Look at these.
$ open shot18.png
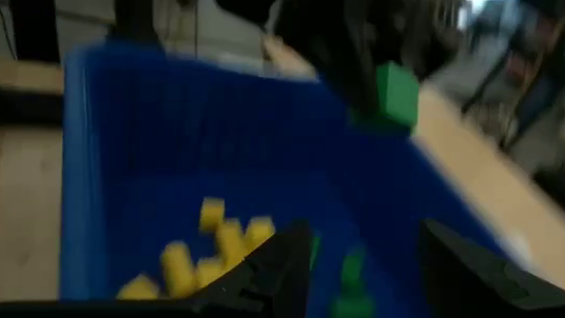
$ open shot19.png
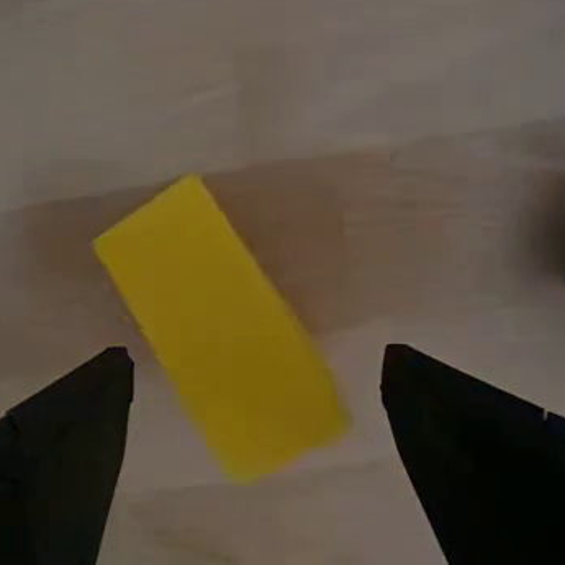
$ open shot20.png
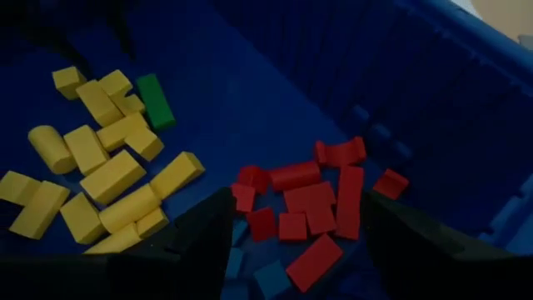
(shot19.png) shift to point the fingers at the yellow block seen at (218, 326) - 0.8 cm left and 0.5 cm up
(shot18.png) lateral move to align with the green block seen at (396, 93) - 3.2 cm right
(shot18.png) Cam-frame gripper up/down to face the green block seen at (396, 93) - Up
